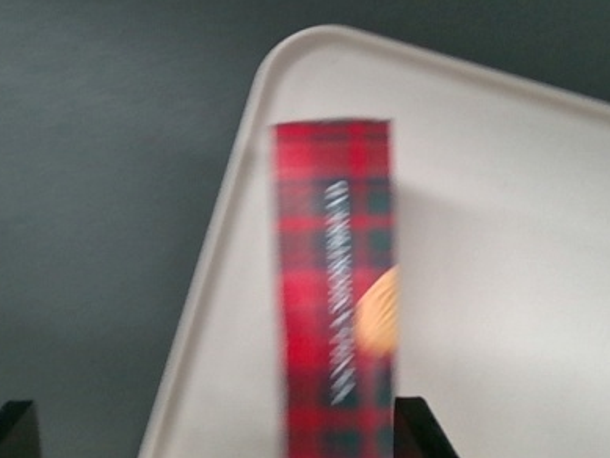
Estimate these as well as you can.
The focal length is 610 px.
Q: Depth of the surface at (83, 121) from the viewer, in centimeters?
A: 29.8cm.
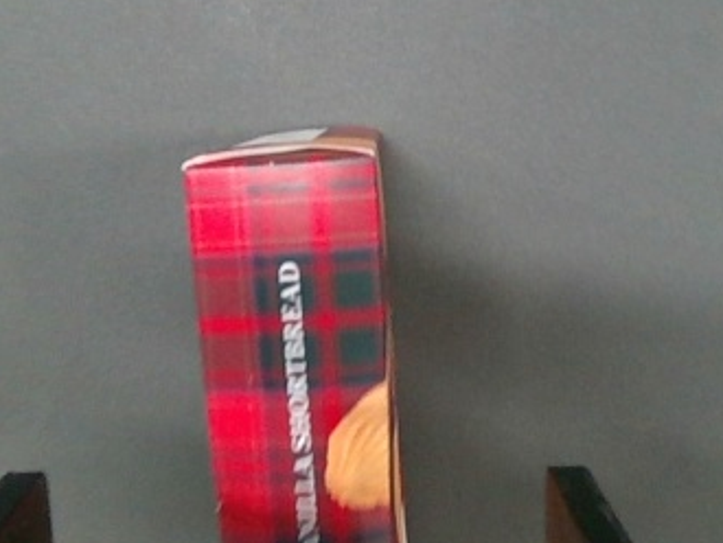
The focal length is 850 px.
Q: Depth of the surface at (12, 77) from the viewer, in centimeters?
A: 26.9cm.
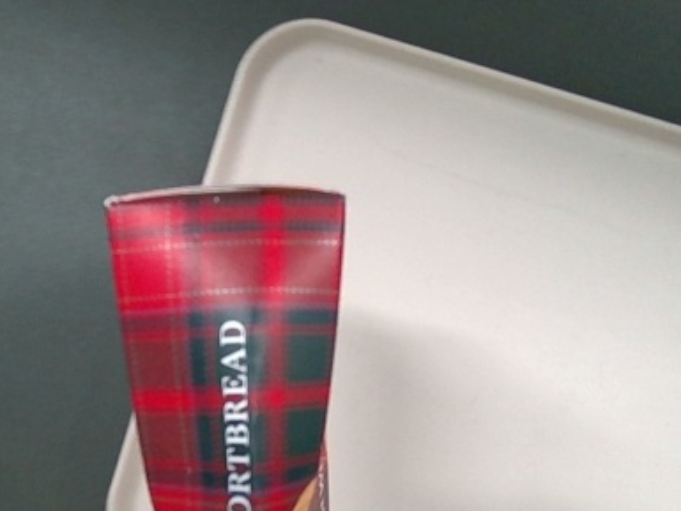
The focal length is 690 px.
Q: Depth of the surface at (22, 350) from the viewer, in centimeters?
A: 30.6cm.
